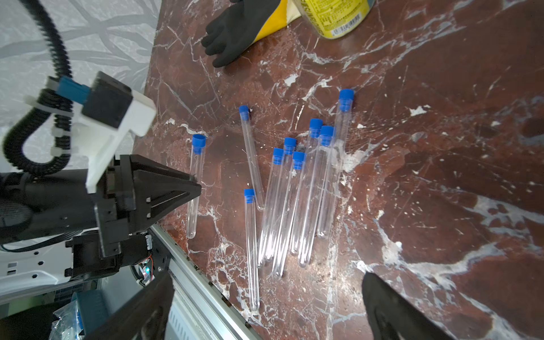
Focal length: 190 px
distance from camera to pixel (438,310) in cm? 16.3 cm.
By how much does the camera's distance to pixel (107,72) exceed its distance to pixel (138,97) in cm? 40.8 cm.
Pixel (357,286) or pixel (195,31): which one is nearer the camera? Pixel (357,286).
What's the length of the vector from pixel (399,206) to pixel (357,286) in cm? 8.9 cm.
